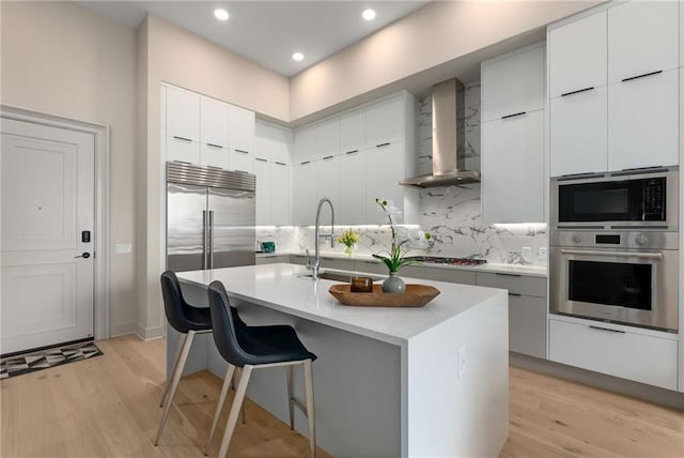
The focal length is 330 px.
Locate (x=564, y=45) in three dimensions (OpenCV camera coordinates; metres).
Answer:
(1.79, -1.47, 2.65)

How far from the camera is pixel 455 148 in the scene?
3646 mm

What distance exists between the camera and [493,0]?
9.71 ft

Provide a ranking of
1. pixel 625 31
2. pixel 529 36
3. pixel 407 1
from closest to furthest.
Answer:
pixel 625 31, pixel 529 36, pixel 407 1

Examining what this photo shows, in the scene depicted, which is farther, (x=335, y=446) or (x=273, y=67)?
(x=273, y=67)

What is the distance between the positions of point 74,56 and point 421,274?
431 cm

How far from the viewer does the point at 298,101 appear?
493cm

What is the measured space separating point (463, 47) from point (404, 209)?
1768mm

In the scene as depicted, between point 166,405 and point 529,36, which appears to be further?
point 529,36

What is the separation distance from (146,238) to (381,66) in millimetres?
3271

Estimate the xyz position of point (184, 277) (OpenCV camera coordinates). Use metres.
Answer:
(-1.13, 0.35, 2.36)

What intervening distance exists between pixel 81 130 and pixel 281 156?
8.37 feet

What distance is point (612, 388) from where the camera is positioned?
2498 millimetres

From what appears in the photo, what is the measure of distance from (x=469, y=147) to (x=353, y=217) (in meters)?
1.71

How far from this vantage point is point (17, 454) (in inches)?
70.4

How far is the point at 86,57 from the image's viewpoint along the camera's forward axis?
353cm

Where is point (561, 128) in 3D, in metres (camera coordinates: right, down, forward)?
(1.79, -0.81, 2.68)

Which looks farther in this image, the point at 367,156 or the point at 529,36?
the point at 367,156

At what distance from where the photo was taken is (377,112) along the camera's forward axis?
4250 millimetres

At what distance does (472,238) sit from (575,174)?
4.38 feet

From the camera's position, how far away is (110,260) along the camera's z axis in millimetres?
3689

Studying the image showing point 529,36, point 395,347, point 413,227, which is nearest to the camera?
point 395,347

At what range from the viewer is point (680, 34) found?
2188 mm
